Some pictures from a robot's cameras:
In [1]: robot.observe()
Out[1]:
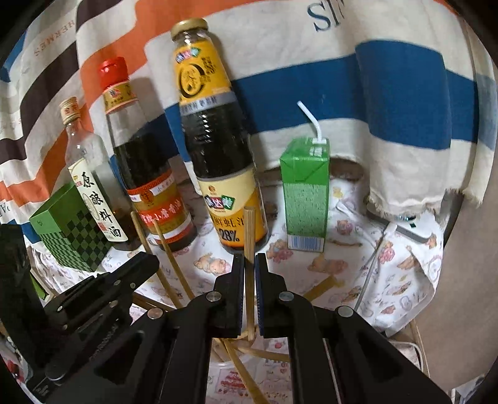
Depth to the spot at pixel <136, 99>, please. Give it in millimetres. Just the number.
157

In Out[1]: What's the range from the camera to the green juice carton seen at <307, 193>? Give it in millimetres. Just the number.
158

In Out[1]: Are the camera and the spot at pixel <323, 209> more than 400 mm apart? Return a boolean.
False

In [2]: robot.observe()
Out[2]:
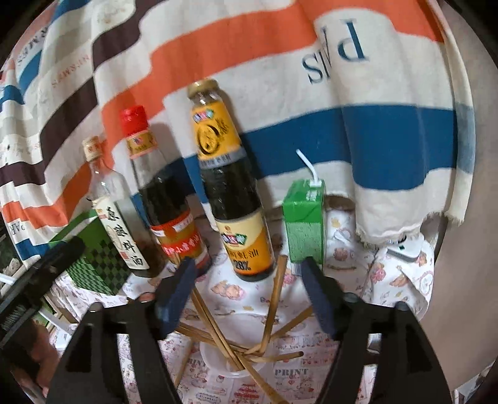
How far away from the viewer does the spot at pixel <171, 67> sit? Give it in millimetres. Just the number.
154

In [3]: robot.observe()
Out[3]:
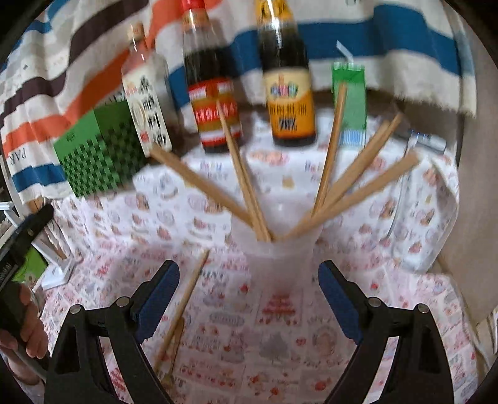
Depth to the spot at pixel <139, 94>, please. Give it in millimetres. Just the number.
206

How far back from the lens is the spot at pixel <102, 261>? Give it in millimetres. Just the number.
320

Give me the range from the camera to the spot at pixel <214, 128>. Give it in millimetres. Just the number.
232

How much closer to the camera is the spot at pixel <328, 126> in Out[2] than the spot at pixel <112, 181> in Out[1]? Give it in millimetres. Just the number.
31

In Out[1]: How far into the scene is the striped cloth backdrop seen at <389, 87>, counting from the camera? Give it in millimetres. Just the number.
70

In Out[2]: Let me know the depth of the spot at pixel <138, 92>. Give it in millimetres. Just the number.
199

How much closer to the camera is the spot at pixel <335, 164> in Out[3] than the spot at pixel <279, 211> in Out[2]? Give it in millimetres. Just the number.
109

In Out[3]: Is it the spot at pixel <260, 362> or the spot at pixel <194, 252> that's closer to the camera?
spot at pixel <260, 362>

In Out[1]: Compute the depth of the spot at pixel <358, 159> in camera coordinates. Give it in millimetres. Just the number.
173

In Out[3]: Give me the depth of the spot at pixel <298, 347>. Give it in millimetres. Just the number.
160

